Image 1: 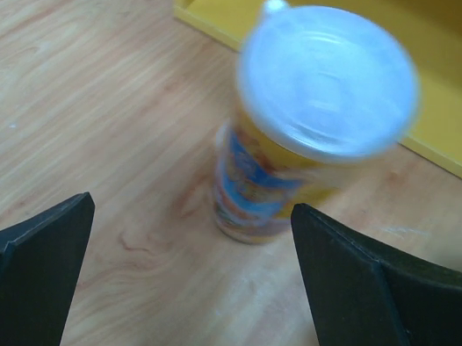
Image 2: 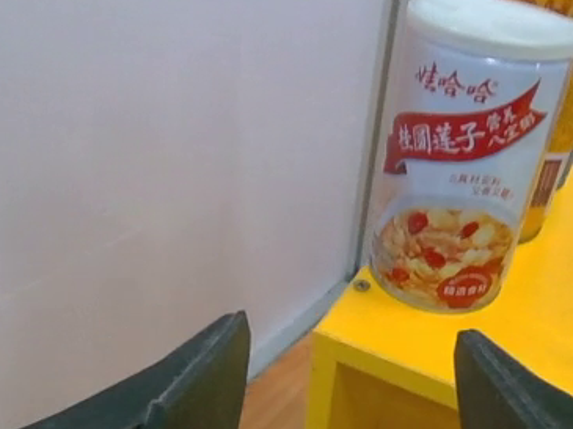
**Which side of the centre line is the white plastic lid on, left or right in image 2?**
right

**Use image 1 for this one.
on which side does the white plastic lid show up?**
right

